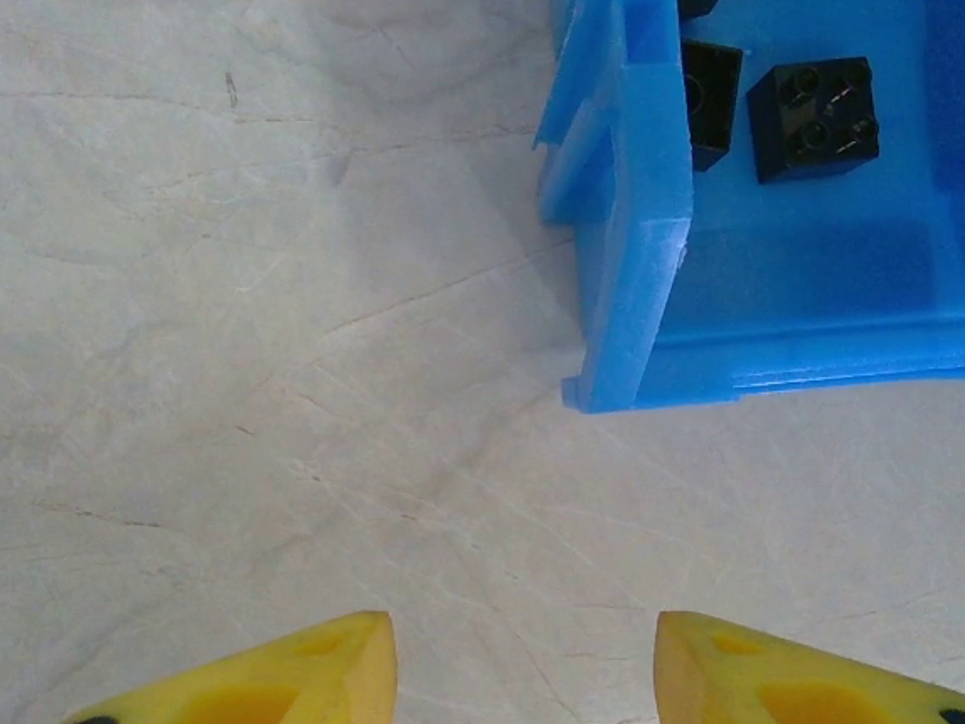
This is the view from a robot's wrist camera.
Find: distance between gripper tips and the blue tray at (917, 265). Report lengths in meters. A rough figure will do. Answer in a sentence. Measured from the fingertips, the blue tray is 0.21 metres away.
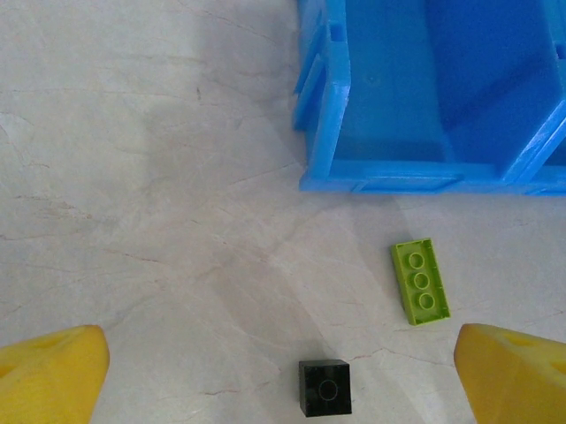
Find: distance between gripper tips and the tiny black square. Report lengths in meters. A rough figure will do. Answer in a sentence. Measured from the fingertips, the tiny black square is 0.16 metres away.
